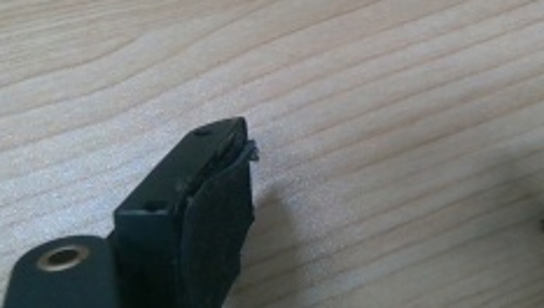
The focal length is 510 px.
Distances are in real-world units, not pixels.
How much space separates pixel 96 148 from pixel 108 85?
0.018m

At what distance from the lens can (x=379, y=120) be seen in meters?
0.120

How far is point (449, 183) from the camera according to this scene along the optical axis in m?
0.110

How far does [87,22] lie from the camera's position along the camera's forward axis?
0.474ft

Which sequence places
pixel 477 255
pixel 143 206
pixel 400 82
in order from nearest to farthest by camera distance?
pixel 143 206 < pixel 477 255 < pixel 400 82

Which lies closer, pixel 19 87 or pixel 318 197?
pixel 318 197

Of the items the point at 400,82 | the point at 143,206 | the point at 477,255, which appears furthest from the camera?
the point at 400,82

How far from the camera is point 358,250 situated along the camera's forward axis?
107 millimetres

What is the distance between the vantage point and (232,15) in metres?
0.139

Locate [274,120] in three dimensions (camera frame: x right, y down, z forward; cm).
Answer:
(0.1, -0.8, 12.3)

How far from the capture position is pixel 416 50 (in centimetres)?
12.7

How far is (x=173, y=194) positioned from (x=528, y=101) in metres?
0.090

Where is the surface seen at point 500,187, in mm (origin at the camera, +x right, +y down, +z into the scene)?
(52, 8, 108)

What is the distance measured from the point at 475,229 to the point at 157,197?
0.224ft

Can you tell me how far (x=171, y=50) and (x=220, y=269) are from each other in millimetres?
73

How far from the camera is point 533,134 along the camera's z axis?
11.2cm

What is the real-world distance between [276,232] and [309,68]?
0.141ft

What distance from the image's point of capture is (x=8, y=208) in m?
0.122

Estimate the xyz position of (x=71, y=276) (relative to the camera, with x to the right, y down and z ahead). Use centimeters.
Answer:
(-2.3, 1.5, 6.6)

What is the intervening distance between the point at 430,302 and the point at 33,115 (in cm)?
10.2

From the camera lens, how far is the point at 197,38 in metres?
0.137

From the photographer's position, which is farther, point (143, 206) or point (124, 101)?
point (124, 101)
